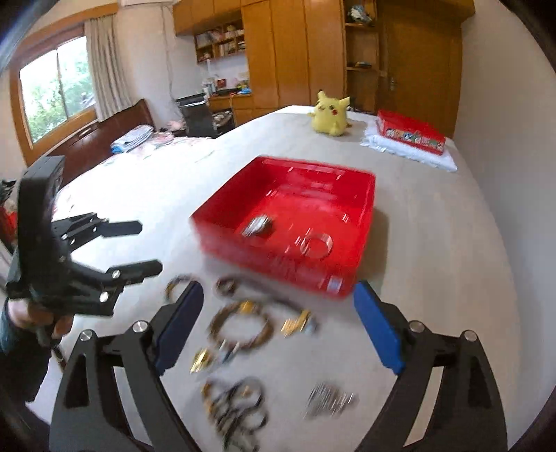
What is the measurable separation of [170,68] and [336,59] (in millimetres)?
2256

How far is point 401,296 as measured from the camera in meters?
0.247

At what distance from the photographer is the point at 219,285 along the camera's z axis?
11.13 inches

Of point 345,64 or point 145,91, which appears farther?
point 145,91

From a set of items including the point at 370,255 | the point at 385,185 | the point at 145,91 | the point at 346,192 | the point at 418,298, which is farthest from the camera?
the point at 145,91

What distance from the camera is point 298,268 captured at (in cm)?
25.2

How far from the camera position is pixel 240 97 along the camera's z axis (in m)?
2.229

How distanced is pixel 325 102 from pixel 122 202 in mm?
714

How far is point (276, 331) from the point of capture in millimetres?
234

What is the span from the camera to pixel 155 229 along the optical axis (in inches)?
15.33

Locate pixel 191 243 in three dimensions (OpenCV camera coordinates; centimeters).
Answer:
(-15.3, 2.7, 35.3)

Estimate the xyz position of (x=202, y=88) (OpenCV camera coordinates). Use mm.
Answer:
(-1187, -2165, 2643)

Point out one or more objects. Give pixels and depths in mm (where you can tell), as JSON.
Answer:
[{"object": "red tray", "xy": [278, 267], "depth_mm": 269}, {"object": "brown bead bracelet", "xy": [241, 325]}, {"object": "silver ring bangle", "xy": [317, 245]}, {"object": "silver chain", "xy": [328, 399]}, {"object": "silver watch", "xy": [257, 226], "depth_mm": 348}]

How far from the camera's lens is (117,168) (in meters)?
1.533

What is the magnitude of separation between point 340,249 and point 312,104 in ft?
6.912

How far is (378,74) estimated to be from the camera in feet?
5.248

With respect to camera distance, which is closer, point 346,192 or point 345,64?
point 346,192

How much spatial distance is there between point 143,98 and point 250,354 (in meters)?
3.021
